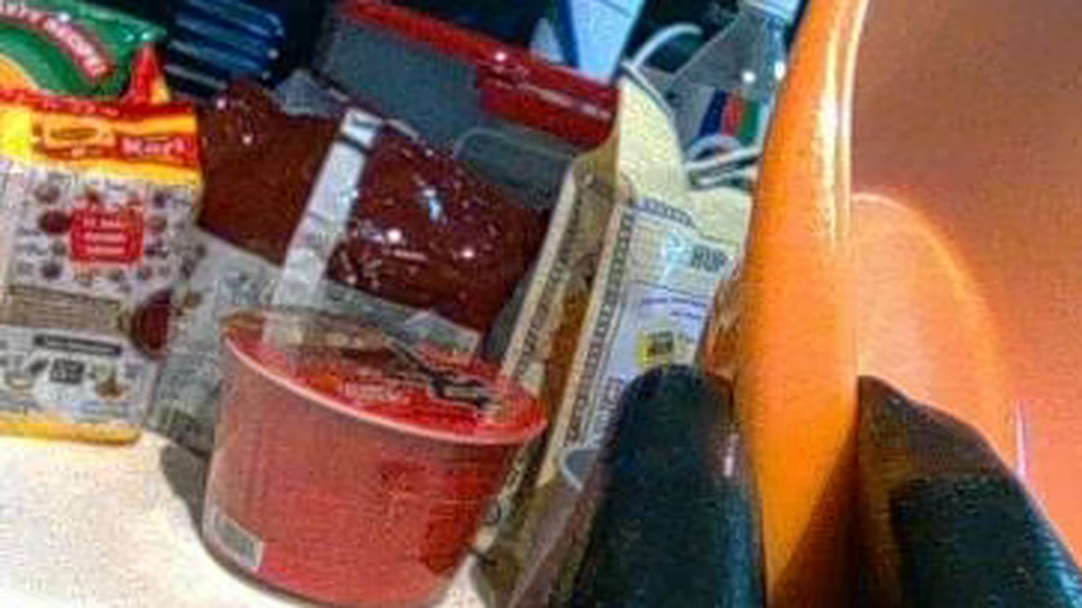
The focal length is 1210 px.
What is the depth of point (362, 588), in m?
0.453
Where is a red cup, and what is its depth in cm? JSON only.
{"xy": [365, 445], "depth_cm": 43.2}
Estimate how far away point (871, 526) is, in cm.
7.8
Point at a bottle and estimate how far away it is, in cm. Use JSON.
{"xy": [722, 90], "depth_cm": 61.0}
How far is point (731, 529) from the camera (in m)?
0.071
